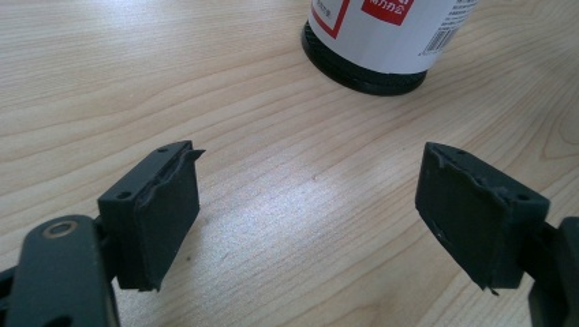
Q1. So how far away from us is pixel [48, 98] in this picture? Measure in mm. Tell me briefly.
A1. From where the picture was taken, pixel [48, 98] is about 128 millimetres away.

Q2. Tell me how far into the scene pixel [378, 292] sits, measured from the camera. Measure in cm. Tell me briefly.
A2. Along the camera's viewing axis, pixel [378, 292] is 11.0 centimetres out.

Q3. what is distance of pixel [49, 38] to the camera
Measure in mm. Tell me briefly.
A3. In this image, the depth of pixel [49, 38] is roughly 147 millimetres.

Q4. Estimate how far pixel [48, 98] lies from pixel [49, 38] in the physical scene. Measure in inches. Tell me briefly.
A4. The distance of pixel [49, 38] from pixel [48, 98] is about 1.6 inches.

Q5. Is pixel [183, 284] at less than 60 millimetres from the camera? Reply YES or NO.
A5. NO

